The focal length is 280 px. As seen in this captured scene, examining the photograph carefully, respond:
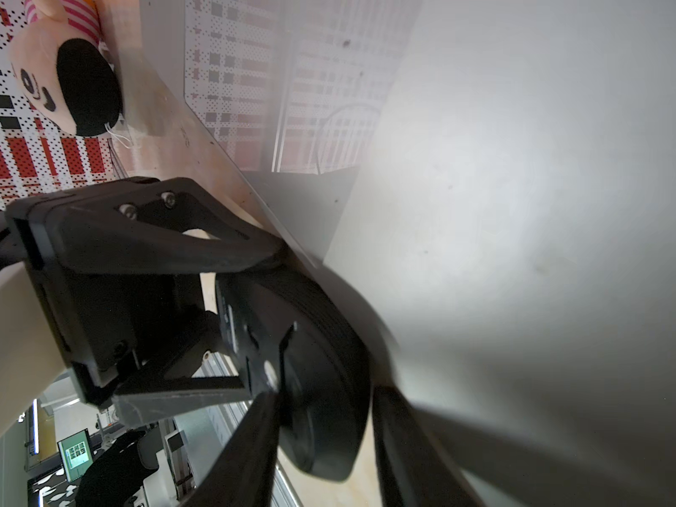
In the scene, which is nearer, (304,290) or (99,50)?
(304,290)

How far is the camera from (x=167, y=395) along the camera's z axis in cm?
12.6

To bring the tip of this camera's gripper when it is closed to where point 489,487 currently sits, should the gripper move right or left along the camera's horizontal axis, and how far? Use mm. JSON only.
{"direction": "right", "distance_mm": 38}

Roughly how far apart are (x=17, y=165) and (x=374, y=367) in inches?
28.47

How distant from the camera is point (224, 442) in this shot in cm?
29.7

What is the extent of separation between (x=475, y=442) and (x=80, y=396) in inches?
6.79

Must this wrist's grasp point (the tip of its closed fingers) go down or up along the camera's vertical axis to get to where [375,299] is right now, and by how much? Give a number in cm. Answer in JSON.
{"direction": "up", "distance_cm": 3.7}

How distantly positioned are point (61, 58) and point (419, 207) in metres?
0.43

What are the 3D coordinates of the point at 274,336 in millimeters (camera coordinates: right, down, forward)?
(-20, 25, 90)

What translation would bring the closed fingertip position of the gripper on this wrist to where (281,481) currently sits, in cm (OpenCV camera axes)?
(-3.4, 9.2, 9.3)

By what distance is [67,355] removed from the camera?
12.5 cm

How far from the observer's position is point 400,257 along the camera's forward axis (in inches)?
2.77

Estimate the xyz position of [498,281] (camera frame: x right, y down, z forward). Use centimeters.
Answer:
(3.0, 0.5, 5.5)

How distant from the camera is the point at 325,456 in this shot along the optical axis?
89 mm

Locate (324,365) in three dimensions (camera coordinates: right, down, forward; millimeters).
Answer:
(-4, 31, 85)

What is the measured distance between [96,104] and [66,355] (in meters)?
0.34

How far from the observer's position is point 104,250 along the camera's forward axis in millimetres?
101

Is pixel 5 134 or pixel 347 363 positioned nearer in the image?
pixel 347 363

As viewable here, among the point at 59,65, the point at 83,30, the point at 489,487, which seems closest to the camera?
the point at 489,487

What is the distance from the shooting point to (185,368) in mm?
147

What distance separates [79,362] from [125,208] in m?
0.07

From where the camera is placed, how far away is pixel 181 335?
15.9 centimetres

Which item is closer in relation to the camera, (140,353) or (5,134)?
(140,353)

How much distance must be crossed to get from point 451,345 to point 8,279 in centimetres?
15.8

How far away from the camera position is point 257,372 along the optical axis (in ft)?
0.35

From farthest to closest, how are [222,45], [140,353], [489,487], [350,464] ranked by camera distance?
[140,353], [222,45], [350,464], [489,487]

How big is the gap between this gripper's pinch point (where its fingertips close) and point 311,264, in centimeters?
4.6
